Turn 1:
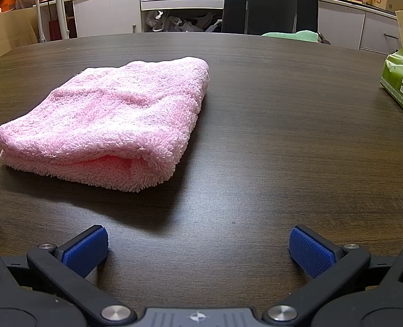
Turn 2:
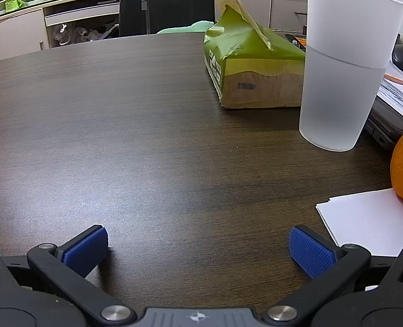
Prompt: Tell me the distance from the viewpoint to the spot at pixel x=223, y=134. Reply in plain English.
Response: I'd estimate 24 cm.

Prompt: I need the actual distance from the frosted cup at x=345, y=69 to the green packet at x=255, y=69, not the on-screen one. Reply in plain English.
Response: Around 9 cm, point to point.

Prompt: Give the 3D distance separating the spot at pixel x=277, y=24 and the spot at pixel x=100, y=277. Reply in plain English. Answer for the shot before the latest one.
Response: 132 cm or so.

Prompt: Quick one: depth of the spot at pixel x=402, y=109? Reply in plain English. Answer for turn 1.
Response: It's roughly 30 cm from the lens.

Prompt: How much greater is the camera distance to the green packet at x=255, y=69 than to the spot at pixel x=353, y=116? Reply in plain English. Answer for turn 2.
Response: The green packet at x=255, y=69 is 5 cm farther back.

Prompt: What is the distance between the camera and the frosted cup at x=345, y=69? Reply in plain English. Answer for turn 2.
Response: The frosted cup at x=345, y=69 sits about 18 cm away.

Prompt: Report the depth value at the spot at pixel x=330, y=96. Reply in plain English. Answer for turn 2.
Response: About 20 cm.

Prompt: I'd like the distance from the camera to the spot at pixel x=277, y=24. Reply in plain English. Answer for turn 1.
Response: It's roughly 117 cm from the lens.

